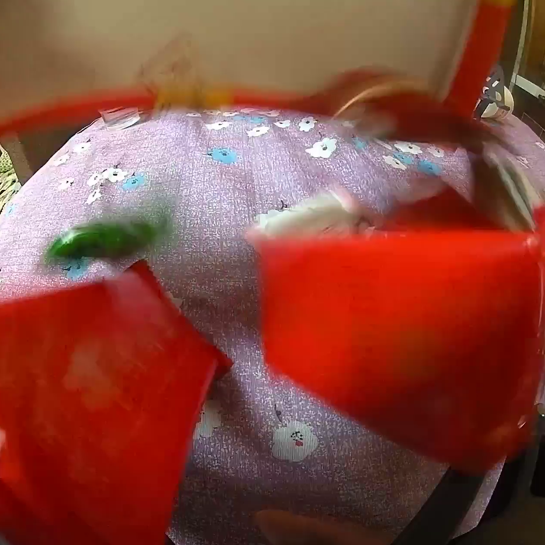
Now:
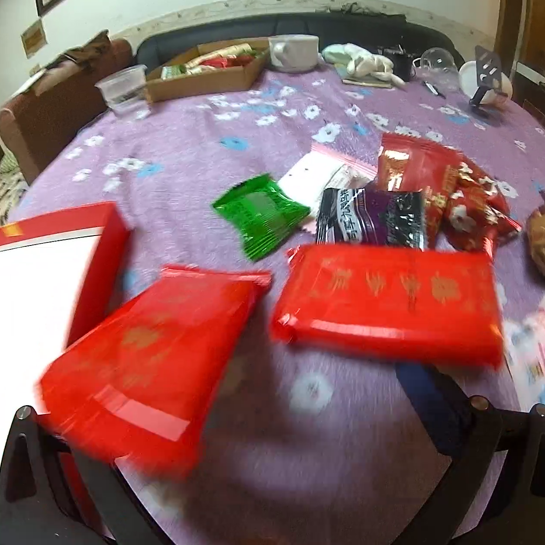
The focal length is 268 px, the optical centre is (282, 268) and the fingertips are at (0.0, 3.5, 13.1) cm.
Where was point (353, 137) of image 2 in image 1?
[351, 153]
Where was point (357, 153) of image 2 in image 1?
[355, 173]
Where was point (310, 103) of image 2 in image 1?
[305, 115]
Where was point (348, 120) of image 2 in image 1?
[345, 132]
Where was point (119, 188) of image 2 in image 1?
[100, 201]
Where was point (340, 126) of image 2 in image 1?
[337, 141]
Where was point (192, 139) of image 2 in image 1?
[180, 149]
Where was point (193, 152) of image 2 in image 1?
[178, 164]
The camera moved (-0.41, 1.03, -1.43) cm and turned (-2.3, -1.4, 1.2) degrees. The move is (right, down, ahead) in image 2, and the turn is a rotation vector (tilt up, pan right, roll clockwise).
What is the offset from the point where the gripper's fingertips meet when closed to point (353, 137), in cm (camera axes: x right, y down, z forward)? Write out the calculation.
In image 1: (351, 153)
Lens distortion: too large to triangulate
Depth by eye ≈ 20.3 cm
Right of the camera ≈ 6.1 cm
Down from the camera ≈ -11.2 cm
Offset = (right, down, depth) - fingertips = (6.1, -11.2, 20.3) - (0.0, 3.5, 13.1) = (6.1, -14.7, 7.2) cm
Would the fingertips close on that exact spot? no
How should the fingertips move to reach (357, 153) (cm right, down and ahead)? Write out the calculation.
In image 1: (355, 173)
Lens distortion: too large to triangulate
Depth by eye ≈ 19.0 cm
Right of the camera ≈ 5.9 cm
Down from the camera ≈ -9.0 cm
Offset = (right, down, depth) - fingertips = (5.9, -9.0, 19.0) - (0.0, 3.5, 13.1) = (5.9, -12.5, 5.9) cm
Would the fingertips close on that exact spot? no
